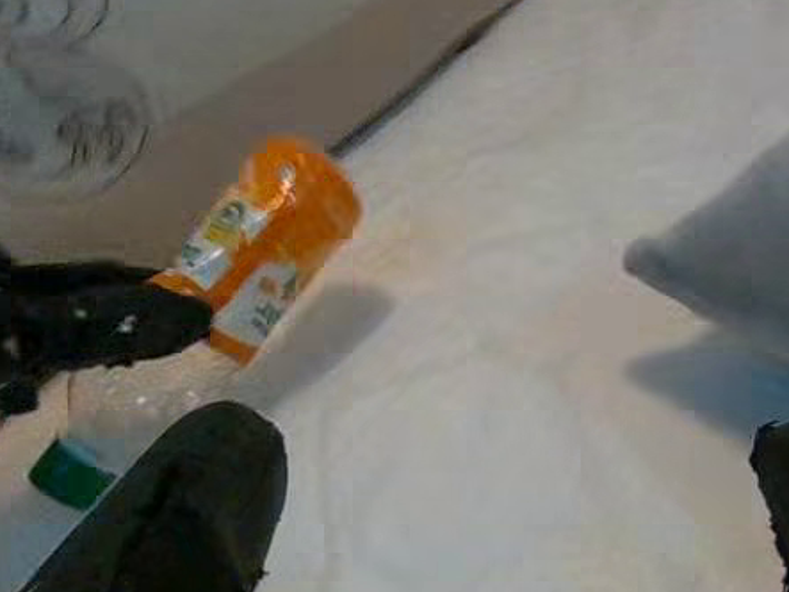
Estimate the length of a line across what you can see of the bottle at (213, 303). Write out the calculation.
Actual span: about 18.8 cm
Opposite edges: (57, 498), (328, 161)
Apparent span = sqrt((328 - 57)^2 + (498 - 161)^2) = 432 px
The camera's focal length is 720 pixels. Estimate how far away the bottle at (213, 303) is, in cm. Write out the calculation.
Distance = focal length * actual span / apparent span = 720 * 18.8 / 432 = 31.3 cm
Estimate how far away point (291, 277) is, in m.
0.331
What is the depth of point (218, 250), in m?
0.311
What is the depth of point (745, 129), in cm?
44.0
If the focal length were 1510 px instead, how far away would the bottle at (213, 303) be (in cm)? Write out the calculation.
Distance = focal length * actual span / apparent span = 1510 * 18.8 / 432 = 65.7 cm
